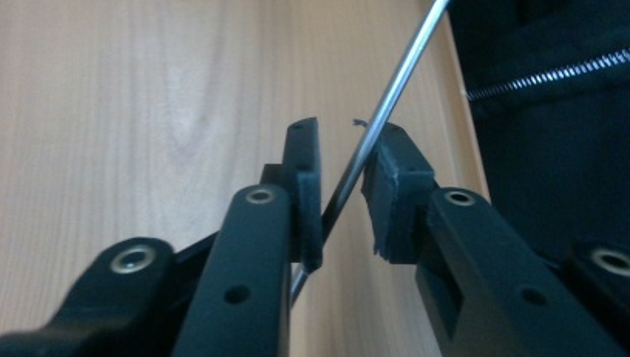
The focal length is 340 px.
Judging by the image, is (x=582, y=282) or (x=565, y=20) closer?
(x=582, y=282)

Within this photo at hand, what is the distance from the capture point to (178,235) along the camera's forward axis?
0.154 m

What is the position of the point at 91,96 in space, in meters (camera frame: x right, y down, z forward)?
(-0.113, -0.042, 0.171)

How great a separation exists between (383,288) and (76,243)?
0.141 meters

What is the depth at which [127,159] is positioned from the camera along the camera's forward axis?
16.3 cm

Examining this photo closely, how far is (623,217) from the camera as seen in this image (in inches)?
6.27

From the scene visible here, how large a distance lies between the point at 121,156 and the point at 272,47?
0.095 meters

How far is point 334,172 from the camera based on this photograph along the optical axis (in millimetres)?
166

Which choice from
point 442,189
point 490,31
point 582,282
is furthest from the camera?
point 490,31

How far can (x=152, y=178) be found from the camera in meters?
0.161

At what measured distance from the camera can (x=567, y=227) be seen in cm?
17.4

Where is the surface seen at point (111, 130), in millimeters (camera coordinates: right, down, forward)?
(-100, -24, 166)

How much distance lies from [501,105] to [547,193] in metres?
0.054

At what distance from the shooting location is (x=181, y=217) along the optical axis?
15.7 cm

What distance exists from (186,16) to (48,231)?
128mm

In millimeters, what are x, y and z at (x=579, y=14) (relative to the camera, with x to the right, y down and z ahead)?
(130, -80, 162)

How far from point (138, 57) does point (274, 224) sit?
0.507 ft

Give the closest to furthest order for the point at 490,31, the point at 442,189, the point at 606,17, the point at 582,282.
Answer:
the point at 582,282 → the point at 442,189 → the point at 606,17 → the point at 490,31

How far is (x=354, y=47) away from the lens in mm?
185

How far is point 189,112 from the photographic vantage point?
0.560 feet

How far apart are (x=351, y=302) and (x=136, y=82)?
0.501 feet

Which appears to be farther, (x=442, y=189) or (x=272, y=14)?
(x=272, y=14)

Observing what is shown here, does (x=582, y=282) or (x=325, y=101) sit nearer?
(x=582, y=282)
